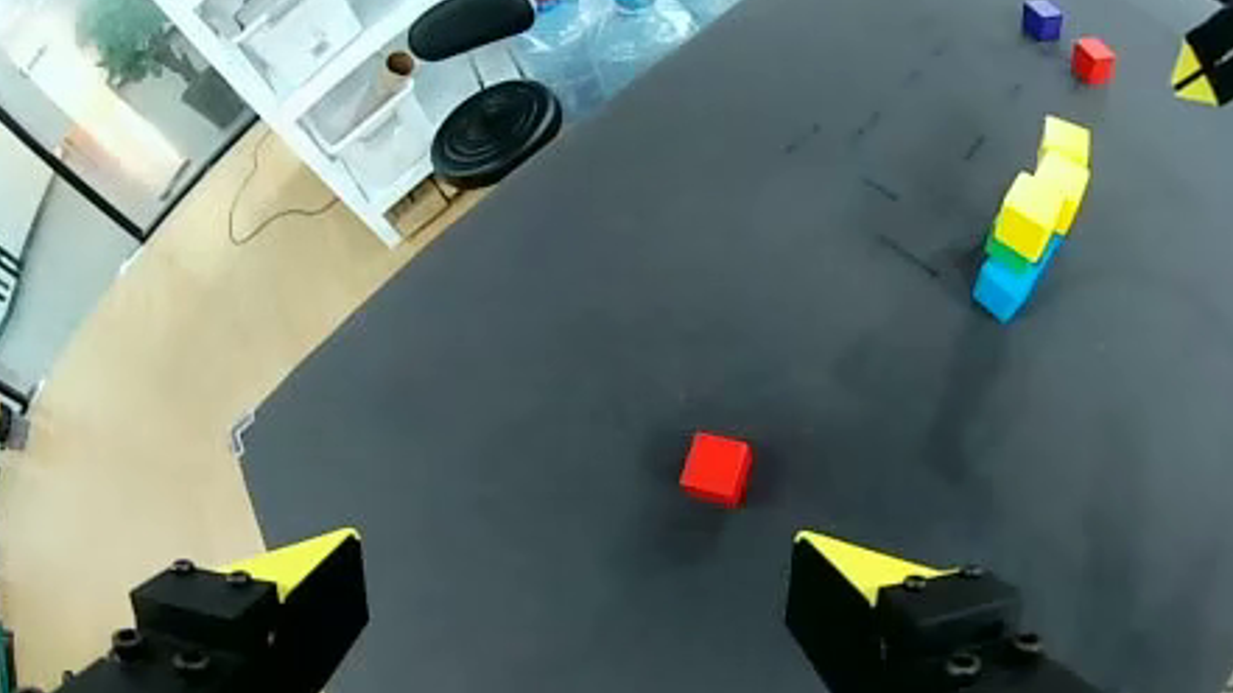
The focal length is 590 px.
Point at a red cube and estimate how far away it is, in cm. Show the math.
Pixel: (714, 470)
Endpoints: (708, 502), (724, 437)
Apparent size = √((724 - 708)² + (502 - 437)²) = 67 px
Physical size ≈ 3.6 cm
Depth = focal length · physical size / apparent size = 590 · 3.6 / 67 = 31.7 cm
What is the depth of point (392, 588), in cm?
36.5
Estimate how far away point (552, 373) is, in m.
0.403
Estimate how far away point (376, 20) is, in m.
1.303
